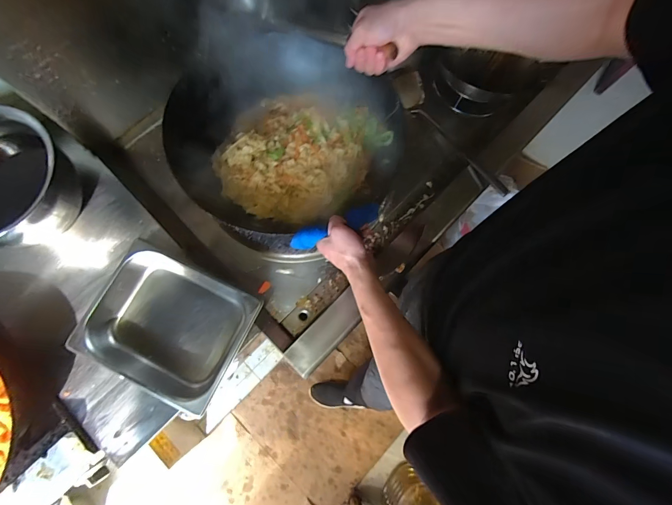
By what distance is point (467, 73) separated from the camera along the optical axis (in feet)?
2.641

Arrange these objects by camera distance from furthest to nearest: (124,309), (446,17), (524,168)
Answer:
(524,168) > (124,309) > (446,17)

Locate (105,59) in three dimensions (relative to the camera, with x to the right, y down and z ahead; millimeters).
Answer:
(-486, -408, 661)

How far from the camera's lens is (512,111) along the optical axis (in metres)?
0.960

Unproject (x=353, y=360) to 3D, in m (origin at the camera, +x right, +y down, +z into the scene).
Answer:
(0.087, 0.545, 1.585)

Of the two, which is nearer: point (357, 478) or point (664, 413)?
point (664, 413)

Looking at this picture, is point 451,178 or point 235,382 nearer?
point 451,178

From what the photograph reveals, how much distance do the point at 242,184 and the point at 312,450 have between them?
1.396m

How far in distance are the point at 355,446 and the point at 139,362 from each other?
1.233m

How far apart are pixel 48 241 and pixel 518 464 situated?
1.008 m

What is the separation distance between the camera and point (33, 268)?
73.7cm

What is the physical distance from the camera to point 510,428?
0.229m

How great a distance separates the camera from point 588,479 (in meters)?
0.172

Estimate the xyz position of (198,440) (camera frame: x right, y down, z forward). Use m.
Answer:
(-0.621, 0.849, 1.417)

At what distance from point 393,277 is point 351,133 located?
1.177 ft

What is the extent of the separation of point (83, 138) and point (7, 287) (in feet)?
1.253

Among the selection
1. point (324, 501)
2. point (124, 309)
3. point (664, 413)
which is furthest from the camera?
point (324, 501)

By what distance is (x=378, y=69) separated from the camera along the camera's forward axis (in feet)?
1.571

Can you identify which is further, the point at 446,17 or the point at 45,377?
the point at 45,377

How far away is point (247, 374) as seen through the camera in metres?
1.529

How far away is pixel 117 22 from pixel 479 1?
0.679 meters

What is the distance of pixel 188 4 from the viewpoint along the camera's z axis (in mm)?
661

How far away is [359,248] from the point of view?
500 mm
